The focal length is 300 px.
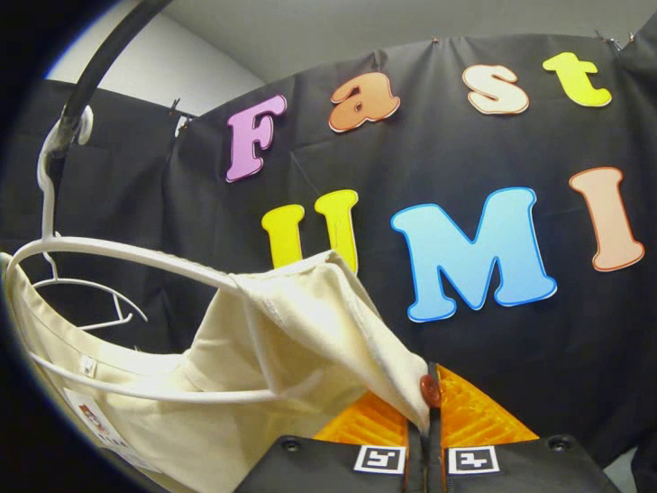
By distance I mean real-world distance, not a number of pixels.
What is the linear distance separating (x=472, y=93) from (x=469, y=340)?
791 millimetres

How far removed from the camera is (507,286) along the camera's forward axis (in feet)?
1.85

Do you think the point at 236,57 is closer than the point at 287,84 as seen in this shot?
No

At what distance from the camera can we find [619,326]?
43.1 centimetres

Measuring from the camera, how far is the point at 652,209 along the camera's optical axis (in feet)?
1.30

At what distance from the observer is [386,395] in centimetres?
9.7

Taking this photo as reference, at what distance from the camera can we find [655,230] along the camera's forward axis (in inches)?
15.33

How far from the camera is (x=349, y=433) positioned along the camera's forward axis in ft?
0.28

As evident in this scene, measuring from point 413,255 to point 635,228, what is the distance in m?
0.63

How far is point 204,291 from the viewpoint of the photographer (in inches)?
36.03

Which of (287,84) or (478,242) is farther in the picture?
(287,84)

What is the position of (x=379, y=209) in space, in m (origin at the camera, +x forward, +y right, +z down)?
(0.711, 0.127, -0.105)

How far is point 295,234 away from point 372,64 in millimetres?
700

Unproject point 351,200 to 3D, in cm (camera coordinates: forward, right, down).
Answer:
(74.2, 5.6, -13.5)

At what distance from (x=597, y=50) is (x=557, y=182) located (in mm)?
817

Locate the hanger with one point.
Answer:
[118, 252]

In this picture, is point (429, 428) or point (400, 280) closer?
point (429, 428)

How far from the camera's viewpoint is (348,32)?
169.4 cm
